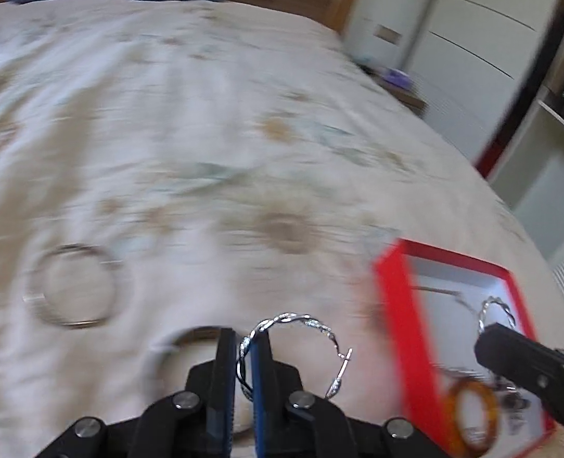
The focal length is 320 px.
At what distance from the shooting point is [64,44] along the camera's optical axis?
0.527 meters

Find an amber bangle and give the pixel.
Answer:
(470, 424)

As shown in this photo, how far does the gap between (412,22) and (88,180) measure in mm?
2106

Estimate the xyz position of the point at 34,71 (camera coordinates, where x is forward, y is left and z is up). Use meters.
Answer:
(0.404, 0.440, 0.308)

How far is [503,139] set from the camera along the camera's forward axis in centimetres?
124.9

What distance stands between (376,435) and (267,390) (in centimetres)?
3.2

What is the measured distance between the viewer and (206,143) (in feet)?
1.140

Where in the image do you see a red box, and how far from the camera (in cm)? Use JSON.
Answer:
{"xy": [397, 320], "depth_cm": 22.7}

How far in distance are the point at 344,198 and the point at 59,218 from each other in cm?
28.0

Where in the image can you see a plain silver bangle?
[75,286]

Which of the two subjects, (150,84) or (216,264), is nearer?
(216,264)

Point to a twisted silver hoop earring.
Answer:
(301, 330)

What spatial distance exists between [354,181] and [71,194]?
30.7 cm

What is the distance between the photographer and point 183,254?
8.91 inches

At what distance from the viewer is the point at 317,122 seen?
1.599 feet

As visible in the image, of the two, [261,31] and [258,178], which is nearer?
[258,178]

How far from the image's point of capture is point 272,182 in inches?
12.73

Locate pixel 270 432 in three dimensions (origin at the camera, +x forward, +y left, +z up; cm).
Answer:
(6.5, 0.2, -4.8)

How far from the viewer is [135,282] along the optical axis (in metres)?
0.207

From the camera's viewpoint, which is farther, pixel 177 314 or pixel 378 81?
pixel 378 81

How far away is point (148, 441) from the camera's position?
0.180 ft

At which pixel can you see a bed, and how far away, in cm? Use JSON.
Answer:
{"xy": [93, 138], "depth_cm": 29.6}
